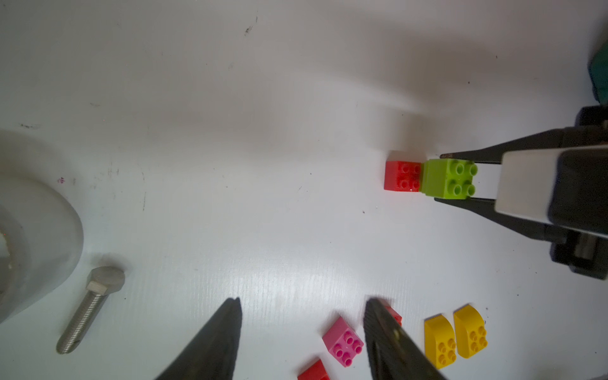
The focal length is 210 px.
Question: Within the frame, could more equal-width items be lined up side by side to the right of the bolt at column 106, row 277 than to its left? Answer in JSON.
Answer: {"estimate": "yes"}

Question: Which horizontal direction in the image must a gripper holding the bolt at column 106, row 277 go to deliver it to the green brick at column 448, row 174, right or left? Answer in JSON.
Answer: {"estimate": "right"}

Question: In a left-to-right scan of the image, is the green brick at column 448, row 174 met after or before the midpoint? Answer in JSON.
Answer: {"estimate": "after"}

